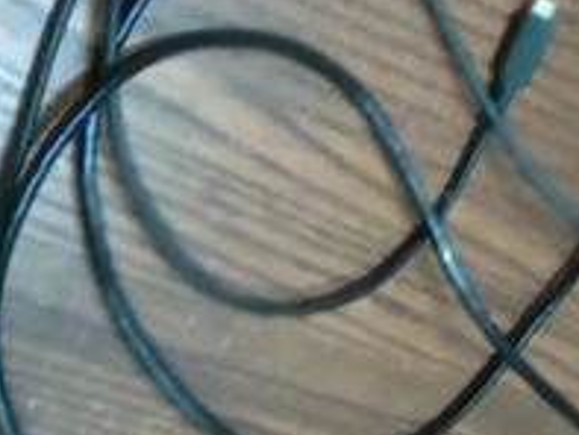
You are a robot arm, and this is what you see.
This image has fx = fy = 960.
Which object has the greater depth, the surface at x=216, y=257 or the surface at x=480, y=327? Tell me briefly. The surface at x=480, y=327.
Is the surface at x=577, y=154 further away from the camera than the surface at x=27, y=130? yes
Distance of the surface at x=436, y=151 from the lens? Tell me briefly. The surface at x=436, y=151 sits about 0.302 m away.
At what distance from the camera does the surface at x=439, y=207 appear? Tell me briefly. Somewhere near 0.303 m.
